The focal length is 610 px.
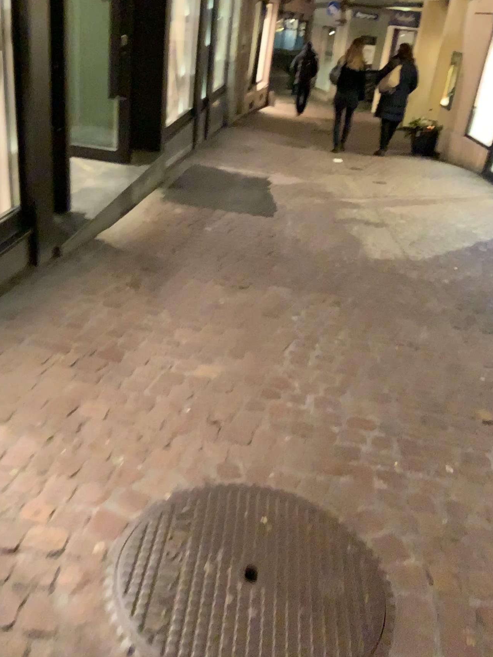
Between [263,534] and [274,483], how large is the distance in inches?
9.4

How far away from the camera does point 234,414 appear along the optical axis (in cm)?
230

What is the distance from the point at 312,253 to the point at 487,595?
3095 millimetres

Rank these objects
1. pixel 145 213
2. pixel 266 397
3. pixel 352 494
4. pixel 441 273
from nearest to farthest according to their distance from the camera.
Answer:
pixel 352 494 < pixel 266 397 < pixel 441 273 < pixel 145 213

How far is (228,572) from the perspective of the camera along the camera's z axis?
1.59m

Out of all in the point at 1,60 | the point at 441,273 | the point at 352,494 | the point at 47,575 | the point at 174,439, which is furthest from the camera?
the point at 441,273

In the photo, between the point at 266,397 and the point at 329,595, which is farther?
the point at 266,397

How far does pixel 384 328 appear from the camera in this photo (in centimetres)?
335

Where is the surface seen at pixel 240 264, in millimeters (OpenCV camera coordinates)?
(-40, -413, 3969)

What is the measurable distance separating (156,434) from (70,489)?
40 centimetres

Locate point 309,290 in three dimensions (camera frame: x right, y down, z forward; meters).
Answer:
(0.38, -0.23, 3.73)

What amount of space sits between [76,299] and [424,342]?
5.94 ft

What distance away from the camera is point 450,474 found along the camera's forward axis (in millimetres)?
2139

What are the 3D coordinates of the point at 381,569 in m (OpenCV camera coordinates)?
(0.37, 0.65, 1.67)

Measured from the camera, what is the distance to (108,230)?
13.8ft

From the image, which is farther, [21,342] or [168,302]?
[168,302]

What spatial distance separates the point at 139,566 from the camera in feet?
5.14

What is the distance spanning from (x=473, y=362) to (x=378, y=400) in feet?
2.51

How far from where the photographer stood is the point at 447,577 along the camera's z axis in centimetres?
168

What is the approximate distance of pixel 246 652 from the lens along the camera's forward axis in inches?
54.3

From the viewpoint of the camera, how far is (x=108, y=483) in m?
1.84

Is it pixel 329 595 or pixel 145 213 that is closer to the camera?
pixel 329 595

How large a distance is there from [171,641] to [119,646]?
0.37ft
